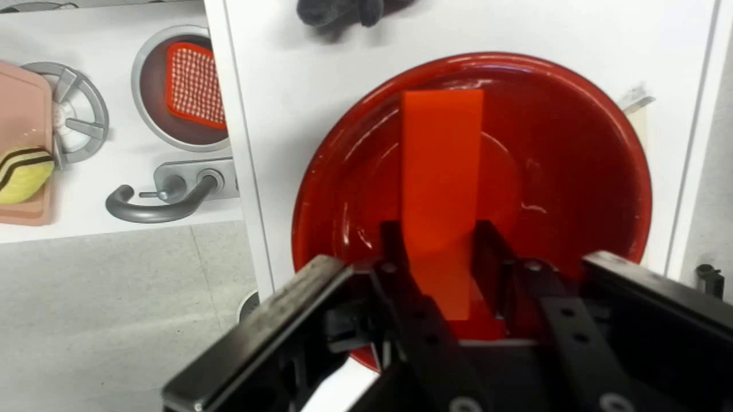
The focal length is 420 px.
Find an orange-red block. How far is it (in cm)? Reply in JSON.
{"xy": [441, 166], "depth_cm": 15.4}
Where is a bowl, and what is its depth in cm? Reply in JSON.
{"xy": [572, 149], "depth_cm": 18.5}
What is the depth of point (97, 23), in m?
0.529
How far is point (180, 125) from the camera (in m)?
0.596
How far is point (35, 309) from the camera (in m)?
1.156
